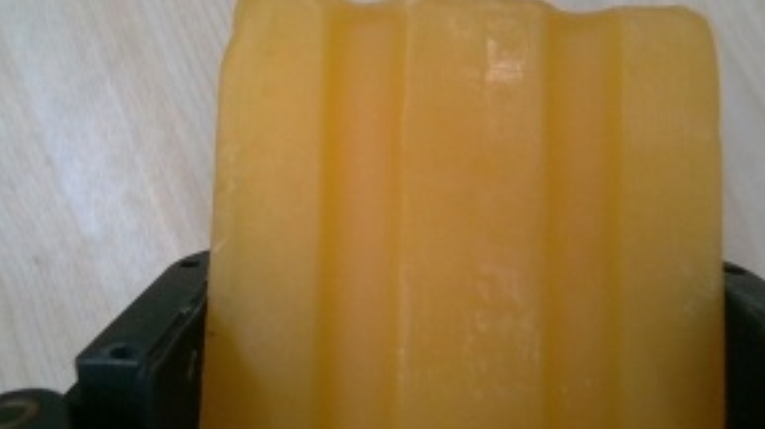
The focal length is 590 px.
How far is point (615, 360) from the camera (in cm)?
7.4
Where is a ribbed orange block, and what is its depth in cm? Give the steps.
Pixel: (461, 387)
Opposite edges: (211, 276), (720, 276)
Apparent span = 720 - 211 = 509 px
Physical span ≈ 6.6 cm
Distance = focal length × physical span / apparent span = 590 × 6.6 / 509 = 7.7 cm
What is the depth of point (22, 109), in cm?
13.9
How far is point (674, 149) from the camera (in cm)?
7.6
